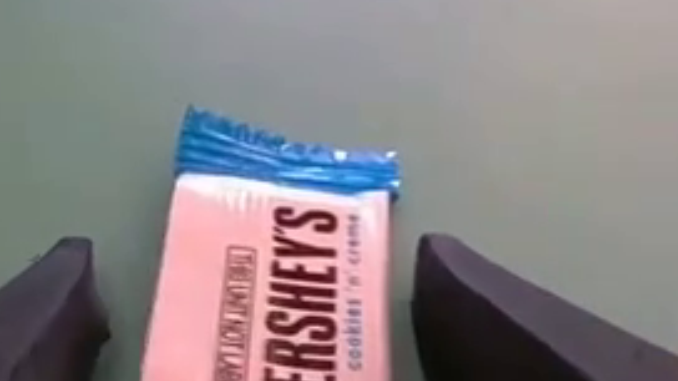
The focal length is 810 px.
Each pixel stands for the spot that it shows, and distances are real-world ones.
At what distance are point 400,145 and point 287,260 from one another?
0.093 feet

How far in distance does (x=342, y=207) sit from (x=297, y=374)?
24mm

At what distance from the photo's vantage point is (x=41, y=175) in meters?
0.105

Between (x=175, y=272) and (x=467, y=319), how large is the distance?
34 millimetres

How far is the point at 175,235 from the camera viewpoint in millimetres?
99

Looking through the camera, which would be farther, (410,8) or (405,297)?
(410,8)

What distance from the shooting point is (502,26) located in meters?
0.139

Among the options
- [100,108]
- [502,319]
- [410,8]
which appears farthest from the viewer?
[410,8]

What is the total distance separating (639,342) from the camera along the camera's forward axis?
0.276ft

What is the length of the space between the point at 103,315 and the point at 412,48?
0.217ft

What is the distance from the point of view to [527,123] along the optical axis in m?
0.126

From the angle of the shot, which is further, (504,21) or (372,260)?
(504,21)

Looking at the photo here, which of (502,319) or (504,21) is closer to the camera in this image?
(502,319)

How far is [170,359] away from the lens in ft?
0.296

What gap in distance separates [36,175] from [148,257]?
0.020 metres

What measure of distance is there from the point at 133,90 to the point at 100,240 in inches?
1.05

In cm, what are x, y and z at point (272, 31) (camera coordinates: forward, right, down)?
(13.1, -1.1, -2.6)

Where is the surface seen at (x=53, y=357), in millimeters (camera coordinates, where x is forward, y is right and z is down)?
(78, -28, 17)

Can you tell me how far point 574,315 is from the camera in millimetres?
90

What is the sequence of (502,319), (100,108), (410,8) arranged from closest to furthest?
1. (502,319)
2. (100,108)
3. (410,8)

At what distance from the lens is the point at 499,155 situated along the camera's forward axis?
12.1 cm

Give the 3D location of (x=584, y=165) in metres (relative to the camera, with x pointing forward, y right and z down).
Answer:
(0.122, 0.034, -0.004)

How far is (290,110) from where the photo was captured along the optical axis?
0.120 meters
